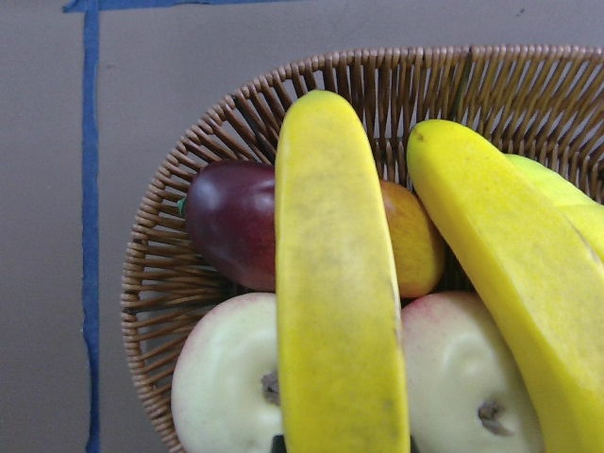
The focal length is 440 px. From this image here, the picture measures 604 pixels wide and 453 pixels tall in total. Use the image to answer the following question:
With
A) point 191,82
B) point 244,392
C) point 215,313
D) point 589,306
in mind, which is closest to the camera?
point 589,306

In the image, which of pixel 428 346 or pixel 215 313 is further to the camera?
pixel 215 313

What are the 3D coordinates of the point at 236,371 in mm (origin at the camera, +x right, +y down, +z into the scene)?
(-26, 57, 169)

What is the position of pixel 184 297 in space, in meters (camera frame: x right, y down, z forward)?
(-0.061, 0.037, 0.224)

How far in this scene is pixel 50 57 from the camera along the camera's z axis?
254mm

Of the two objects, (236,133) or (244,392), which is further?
(236,133)

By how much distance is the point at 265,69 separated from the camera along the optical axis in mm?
246

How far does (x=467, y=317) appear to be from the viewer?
17.2 centimetres

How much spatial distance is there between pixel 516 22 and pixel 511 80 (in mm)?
60

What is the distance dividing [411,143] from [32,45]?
22.7 centimetres

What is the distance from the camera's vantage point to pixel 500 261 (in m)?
0.15

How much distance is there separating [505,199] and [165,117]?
7.26 inches

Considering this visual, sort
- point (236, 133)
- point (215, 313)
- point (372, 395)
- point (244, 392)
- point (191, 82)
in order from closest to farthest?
point (372, 395) → point (244, 392) → point (215, 313) → point (236, 133) → point (191, 82)

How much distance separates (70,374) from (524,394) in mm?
236

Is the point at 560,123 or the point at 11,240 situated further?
the point at 11,240

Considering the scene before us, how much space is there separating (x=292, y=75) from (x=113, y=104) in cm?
11.6

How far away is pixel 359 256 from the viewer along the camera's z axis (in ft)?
0.38

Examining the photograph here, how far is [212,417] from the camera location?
0.17 meters

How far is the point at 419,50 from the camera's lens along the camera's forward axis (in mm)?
195

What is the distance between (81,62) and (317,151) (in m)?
0.20

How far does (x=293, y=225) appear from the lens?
12.1 cm

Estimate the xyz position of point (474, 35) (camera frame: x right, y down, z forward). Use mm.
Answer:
(94, -104, 240)

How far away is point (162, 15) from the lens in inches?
9.86
